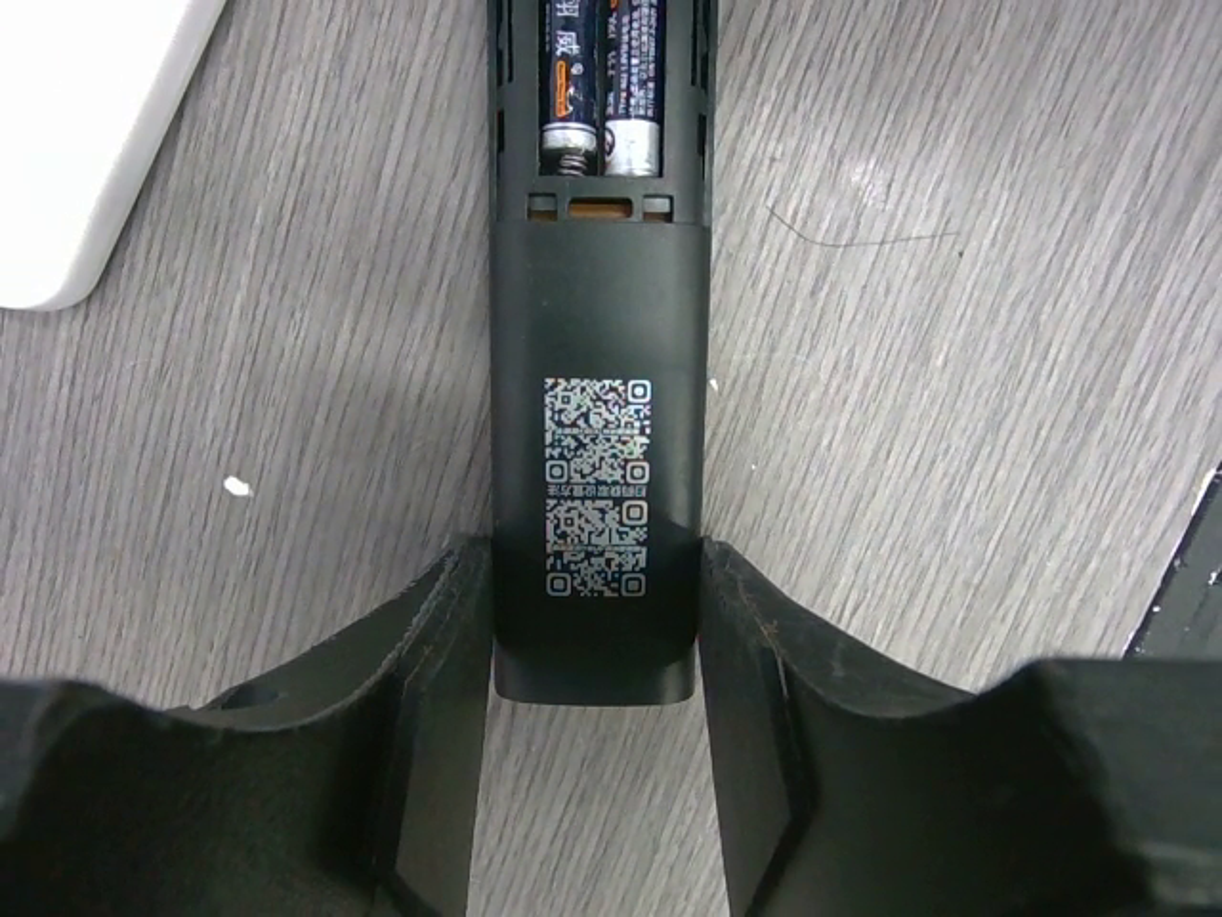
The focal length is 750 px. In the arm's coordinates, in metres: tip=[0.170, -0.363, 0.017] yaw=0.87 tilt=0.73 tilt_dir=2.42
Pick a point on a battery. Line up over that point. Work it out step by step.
Battery: pixel (631, 71)
Where the gripper would land: (596, 554)
Gap right in the picture: about 0.005 m
Gap up in the picture: about 0.087 m
Picture right, in the arm's axes = (cos(yaw), sin(yaw)) = (cos(0.87), sin(0.87)) = (0.645, 0.764)
Picture up, in the arm's axes = (-sin(yaw), cos(yaw)) = (-0.764, 0.645)
Move = gap right * picture right + gap up * picture up = 0.005 * (0.645, 0.764) + 0.087 * (-0.764, 0.645) = (-0.063, 0.060) m
Target = tip + move = (0.170, -0.363) + (-0.063, 0.060) = (0.107, -0.303) m
Distance to move = sqrt((-0.063)^2 + 0.060^2) = 0.087 m
Lined up to begin with (within 0.02 m)? 0.087 >= 0.02, so no
